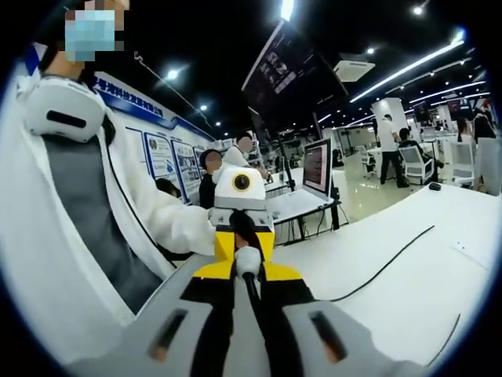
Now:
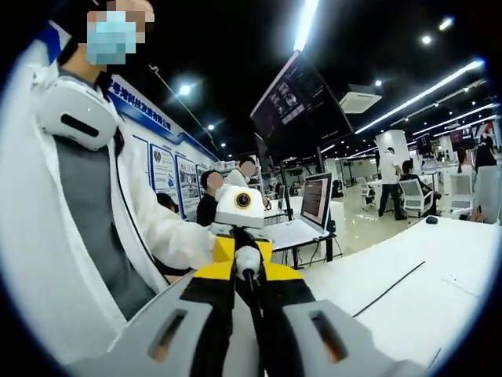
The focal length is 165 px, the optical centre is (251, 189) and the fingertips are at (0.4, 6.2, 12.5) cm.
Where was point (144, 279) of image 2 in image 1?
[148, 266]
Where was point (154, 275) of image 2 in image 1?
[158, 260]
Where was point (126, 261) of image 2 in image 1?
[128, 250]
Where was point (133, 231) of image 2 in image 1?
[133, 218]
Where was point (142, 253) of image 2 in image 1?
[144, 240]
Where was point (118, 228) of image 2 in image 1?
[116, 217]
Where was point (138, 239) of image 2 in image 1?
[139, 227]
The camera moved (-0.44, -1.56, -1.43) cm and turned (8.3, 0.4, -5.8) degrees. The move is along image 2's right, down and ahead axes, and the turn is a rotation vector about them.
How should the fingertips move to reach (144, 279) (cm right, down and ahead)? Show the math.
Match in image 1: (148, 266)
Lens distortion: too large to triangulate
Depth by eye: about 22.7 cm
Right of the camera: about -19.8 cm
Down from the camera: about 16.7 cm
From the fingertips = (right, down, depth) - fingertips = (-19.8, 16.7, 22.7) - (0.4, 6.2, 12.5) = (-20.2, 10.5, 10.2) cm
Would the fingertips close on that exact spot? no
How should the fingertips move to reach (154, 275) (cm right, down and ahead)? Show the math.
Match in image 1: (158, 260)
Lens distortion: too large to triangulate
Depth by eye: about 24.5 cm
Right of the camera: about -18.6 cm
Down from the camera: about 16.4 cm
From the fingertips = (right, down, depth) - fingertips = (-18.6, 16.4, 24.5) - (0.4, 6.2, 12.5) = (-19.0, 10.2, 12.0) cm
Would the fingertips close on that exact spot? no
